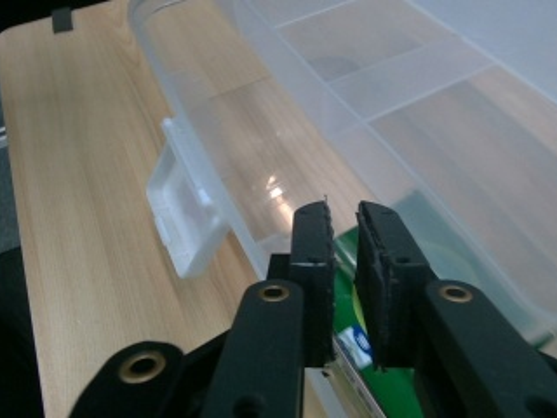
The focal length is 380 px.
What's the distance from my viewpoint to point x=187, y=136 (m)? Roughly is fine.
0.20 m

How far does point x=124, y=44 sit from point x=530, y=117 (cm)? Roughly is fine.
41 cm

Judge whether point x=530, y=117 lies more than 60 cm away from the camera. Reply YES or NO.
NO

